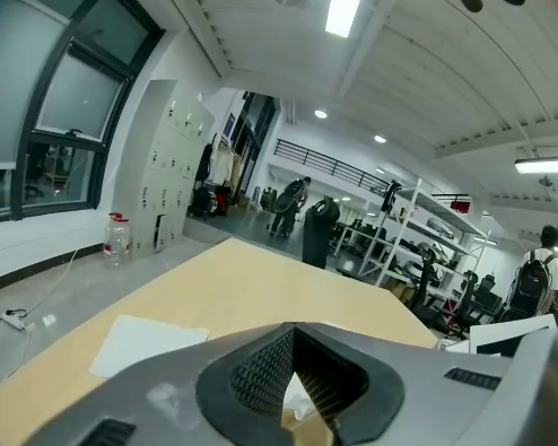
Of the spot at pixel (233, 260) and the spot at pixel (293, 316), which is a longer way from the camera?
Answer: That would be the spot at pixel (233, 260).
Of the spot at pixel (388, 216) and the spot at pixel (186, 136), which is a longer way from the camera?
Answer: That would be the spot at pixel (388, 216).
Of the spot at pixel (416, 122) and the spot at pixel (175, 143), which is a longer way from the camera?
Answer: That would be the spot at pixel (416, 122).
What's the range from the camera to the spot at pixel (334, 96)? Report lengths in m.
Answer: 2.20 metres or so.
How far is the spot at pixel (334, 96) located from the spot at pixel (233, 260)? Report lengths in m.
Answer: That's roughly 2.75 metres.
How far would I have to move to get from the spot at pixel (293, 316) to the spot at pixel (388, 216) in a straight line? Report lengths in m.
Answer: Close to 2.63 metres.
Now find how far the spot at pixel (416, 122) is from the spot at pixel (175, 143). Report lengths in m.
Answer: Somewhere around 3.11 metres.
